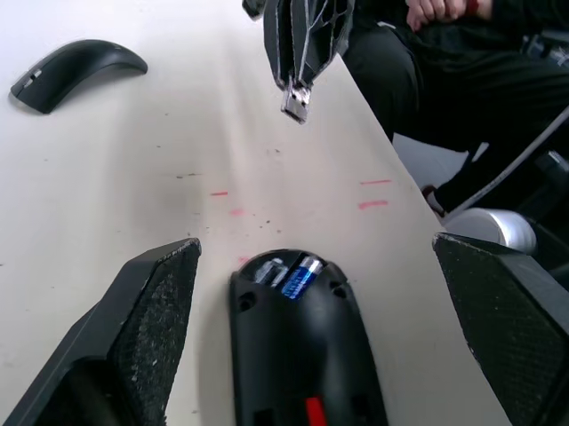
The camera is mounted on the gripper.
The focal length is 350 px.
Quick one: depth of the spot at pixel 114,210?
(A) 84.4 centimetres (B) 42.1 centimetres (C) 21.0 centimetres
C
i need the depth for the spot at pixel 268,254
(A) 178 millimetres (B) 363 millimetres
A
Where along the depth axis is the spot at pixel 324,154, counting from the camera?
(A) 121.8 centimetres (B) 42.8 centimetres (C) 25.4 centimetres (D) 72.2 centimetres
C
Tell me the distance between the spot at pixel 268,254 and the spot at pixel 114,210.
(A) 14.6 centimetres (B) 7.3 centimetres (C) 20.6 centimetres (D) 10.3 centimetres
D
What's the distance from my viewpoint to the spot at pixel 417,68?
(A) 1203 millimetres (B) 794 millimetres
B
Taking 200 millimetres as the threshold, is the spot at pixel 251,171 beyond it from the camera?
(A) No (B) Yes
B
